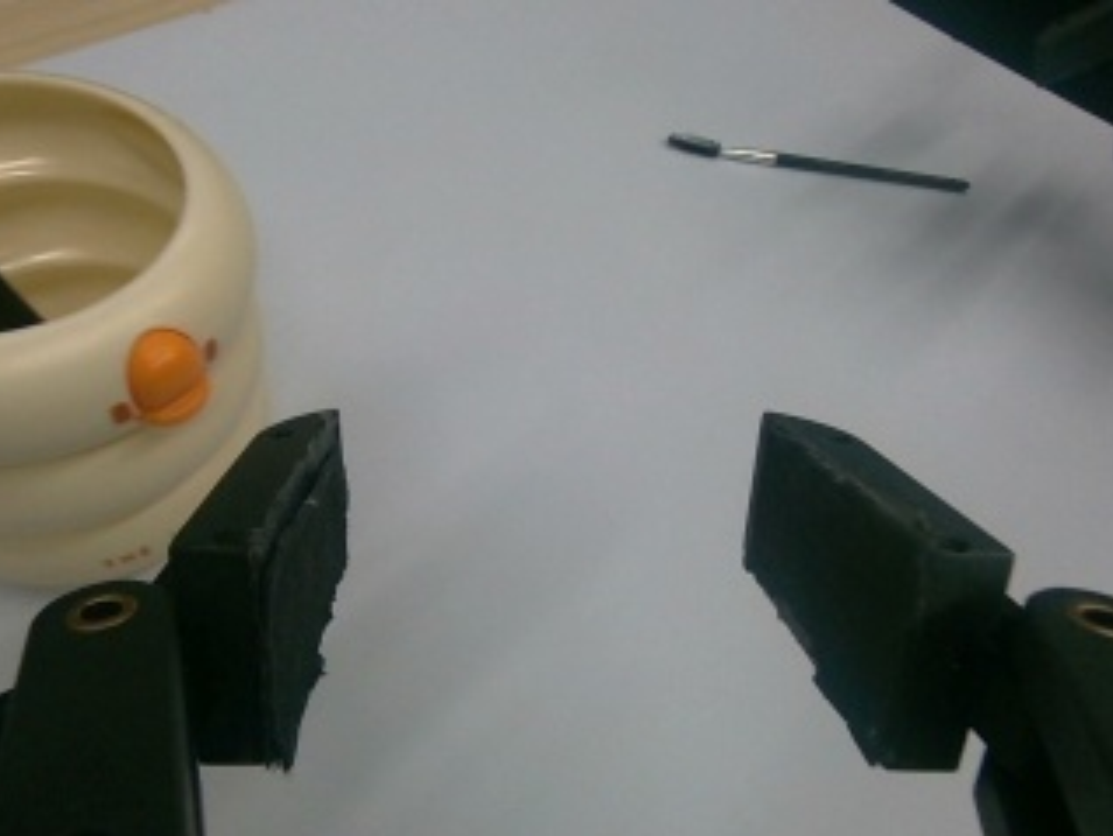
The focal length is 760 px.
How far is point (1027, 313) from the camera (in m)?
0.359
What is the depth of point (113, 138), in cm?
19.0
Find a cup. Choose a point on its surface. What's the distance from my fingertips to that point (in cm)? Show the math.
Where the fingertips would meet: at (547, 470), depth: about 11.4 cm
Cup: at (43, 438), depth: about 14.8 cm
Ahead = object depth - fingertip depth = 14.8 - 11.4 = 3.4 cm
Right of the fingertips: about -9.5 cm
Down from the fingertips: about -0.4 cm
Distance = sqrt(ahead^2 + right^2 + down^2) = sqrt(3.4^2 + (-9.5)^2 + (-0.4)^2) = 10.1 cm
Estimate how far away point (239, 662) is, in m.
0.070
